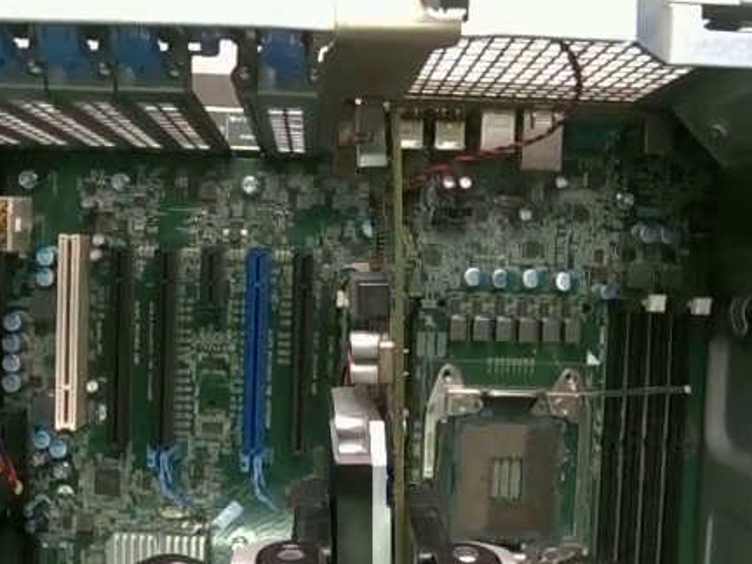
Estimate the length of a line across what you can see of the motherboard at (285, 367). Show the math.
Physical size ≈ 31.0 cm
Edges: (4, 381), (692, 349)
Apparent size = √((692 − 4)² + (381 − 349)²) = 689 px
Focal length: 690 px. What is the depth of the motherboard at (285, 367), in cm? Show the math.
Depth = focal length × physical size / apparent size = 690 × 31.0 / 689 = 31.0 cm
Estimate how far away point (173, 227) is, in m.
0.31
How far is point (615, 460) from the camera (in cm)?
31.2
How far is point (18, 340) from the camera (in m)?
0.30
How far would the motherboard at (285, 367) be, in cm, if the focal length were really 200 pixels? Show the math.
Depth = focal length × physical size / apparent size = 200 × 31.0 / 689 = 9.0 cm
